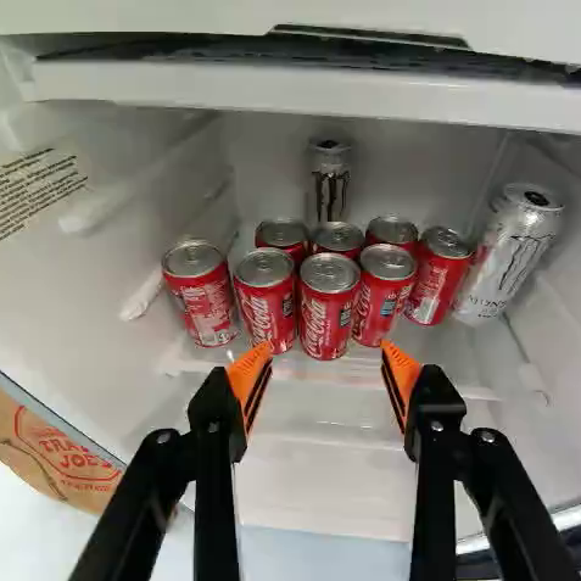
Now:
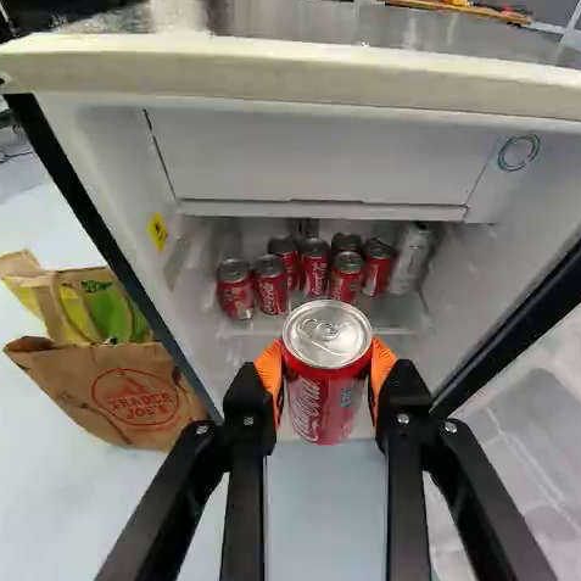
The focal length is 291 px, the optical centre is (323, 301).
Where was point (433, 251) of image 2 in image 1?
[551, 251]
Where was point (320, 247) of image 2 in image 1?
[347, 236]
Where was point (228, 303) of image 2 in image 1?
[182, 316]
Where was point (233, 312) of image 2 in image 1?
[192, 331]
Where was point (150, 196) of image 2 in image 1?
out of view
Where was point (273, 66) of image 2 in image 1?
out of view
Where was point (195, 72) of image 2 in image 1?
out of view
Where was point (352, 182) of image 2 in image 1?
out of view
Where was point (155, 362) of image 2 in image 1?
hidden
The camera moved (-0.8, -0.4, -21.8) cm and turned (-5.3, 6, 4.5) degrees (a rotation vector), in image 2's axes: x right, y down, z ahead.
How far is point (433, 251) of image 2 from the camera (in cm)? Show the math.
Match in image 1: (551, 251)
Lens distortion: small
Corrected for the turn = (551, 251) rotated by (5.3, -6, -4.5) degrees = (504, 212)
Parallax in x = 504 - 433 = 71 px
Pixels from centre = 504 - 323 = 181 px
Depth = (focal length · move right - pixels from centre · move ahead) / parallax = (291 · (-0.8) - 181 · (-21.8)) / 71 = (-232.8 - (-3945.8)) / 71 = 3713 / 71 = 52.3 cm
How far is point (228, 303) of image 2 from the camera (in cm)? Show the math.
Match in image 1: (182, 316)
Lens distortion: small
Corrected for the turn = (182, 316) rotated by (5.3, -6, -4.5) degrees = (143, 302)
Parallax in x = 143 - 228 = -85 px
Pixels from centre = 143 - 323 = -180 px
Depth = (focal length · move right - pixels from centre · move ahead) / parallax = (291 · (-0.8) - (-180) · (-21.8)) / (-85) = (-232.8 - 3924) / (-85) = -4156.8 / (-85) = 48.9 cm
